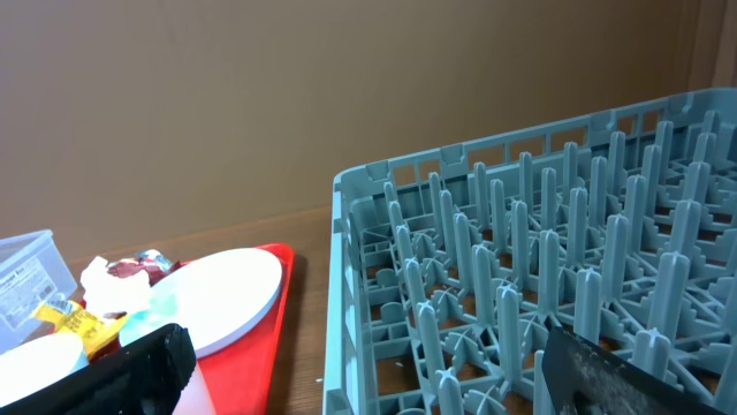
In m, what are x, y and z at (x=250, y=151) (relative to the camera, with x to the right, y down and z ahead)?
(-0.183, -0.089, 0.600)

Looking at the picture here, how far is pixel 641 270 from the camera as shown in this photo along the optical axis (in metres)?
0.328

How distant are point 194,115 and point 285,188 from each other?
178 mm

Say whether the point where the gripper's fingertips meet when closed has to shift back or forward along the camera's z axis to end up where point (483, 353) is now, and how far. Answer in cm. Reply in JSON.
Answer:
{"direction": "forward", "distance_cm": 19.0}

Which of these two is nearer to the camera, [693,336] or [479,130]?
[693,336]

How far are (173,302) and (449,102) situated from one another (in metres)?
0.473

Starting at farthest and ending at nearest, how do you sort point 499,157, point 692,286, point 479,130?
point 479,130
point 499,157
point 692,286

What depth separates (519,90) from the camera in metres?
0.564

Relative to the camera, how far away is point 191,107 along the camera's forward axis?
56.9 centimetres

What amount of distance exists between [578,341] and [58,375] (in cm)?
44.7

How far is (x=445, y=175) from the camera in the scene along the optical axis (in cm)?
47.6

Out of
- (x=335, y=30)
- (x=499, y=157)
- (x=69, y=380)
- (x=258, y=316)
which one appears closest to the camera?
(x=69, y=380)

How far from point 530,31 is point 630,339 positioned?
0.435 meters

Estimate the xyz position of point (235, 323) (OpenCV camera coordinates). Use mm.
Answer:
(-138, 124, 397)

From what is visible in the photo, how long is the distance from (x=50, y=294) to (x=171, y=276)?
18.5 centimetres

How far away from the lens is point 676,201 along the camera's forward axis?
403 millimetres

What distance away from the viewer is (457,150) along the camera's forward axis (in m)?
0.466

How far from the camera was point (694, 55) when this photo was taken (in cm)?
53.4

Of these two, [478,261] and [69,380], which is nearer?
[69,380]

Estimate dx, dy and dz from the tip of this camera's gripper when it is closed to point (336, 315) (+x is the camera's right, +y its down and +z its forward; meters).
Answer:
(-0.017, 0.034, 0.142)

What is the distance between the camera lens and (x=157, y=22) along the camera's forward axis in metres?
0.518

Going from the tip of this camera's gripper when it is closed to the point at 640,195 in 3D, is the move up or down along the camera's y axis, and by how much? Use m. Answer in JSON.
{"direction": "up", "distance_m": 0.045}

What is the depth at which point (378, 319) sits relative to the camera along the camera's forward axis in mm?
357

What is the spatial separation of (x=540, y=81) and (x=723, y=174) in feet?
0.820

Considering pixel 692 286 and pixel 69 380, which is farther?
pixel 692 286

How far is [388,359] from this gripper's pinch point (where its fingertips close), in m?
0.243

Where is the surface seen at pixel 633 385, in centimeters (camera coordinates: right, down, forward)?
(4.7, 3.1, 6.4)
